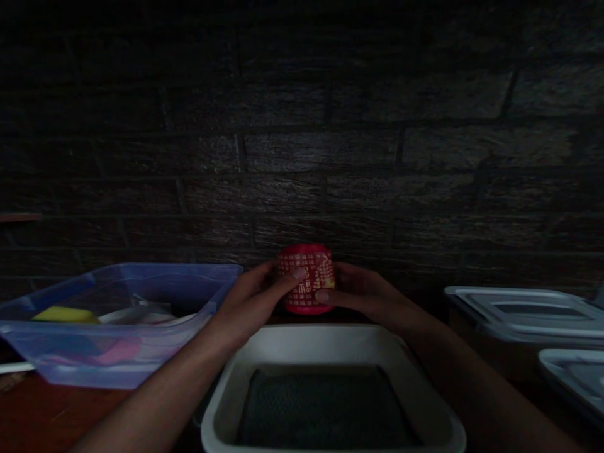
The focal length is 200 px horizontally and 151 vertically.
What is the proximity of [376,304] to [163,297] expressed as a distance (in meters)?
0.509

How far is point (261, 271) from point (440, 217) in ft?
1.304

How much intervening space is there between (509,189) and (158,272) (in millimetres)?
789

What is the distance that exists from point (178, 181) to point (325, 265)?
39.7 cm

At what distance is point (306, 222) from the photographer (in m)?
0.442

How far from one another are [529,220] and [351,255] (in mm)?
370

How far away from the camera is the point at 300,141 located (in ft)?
1.287

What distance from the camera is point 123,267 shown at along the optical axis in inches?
17.86

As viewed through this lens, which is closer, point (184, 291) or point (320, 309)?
point (320, 309)

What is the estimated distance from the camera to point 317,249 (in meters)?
0.261

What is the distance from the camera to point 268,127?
38.7 centimetres

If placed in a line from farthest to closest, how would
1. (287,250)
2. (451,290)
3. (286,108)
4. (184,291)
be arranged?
(184,291) → (451,290) → (286,108) → (287,250)

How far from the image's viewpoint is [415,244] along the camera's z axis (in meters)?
0.450

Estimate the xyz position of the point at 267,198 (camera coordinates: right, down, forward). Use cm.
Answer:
(-7.6, -7.9, 43.1)

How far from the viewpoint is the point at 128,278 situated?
46.1cm

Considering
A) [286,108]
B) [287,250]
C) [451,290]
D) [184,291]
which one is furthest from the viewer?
[184,291]

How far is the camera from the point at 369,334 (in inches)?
12.07

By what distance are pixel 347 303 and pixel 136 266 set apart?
500mm

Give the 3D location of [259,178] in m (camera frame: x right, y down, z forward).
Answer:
(-0.090, -0.133, 0.418)

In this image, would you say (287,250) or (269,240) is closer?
(287,250)

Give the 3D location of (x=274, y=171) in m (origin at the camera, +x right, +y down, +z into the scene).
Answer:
(-0.058, -0.152, 0.412)

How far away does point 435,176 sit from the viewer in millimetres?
401
